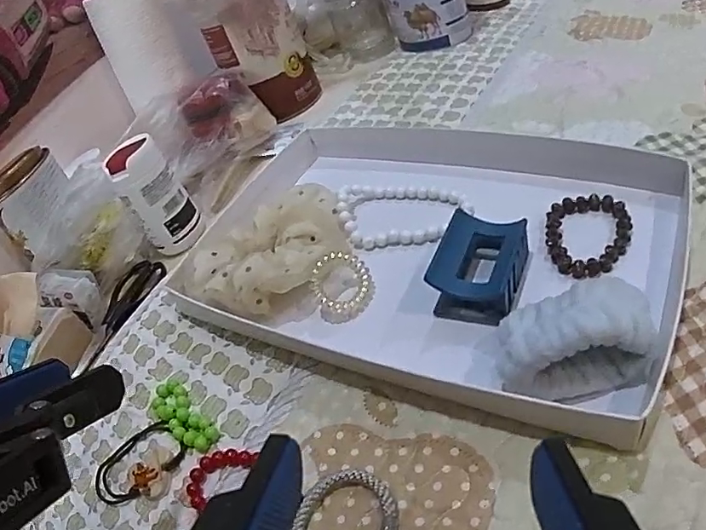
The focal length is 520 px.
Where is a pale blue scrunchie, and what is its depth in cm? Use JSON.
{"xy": [588, 340], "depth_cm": 22.9}
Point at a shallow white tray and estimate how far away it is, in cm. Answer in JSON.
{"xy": [507, 175], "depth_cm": 39.3}
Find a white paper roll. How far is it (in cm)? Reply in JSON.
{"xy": [134, 25], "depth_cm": 43.6}
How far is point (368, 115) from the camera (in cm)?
51.7
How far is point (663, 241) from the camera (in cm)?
31.3
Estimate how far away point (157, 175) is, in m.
0.40
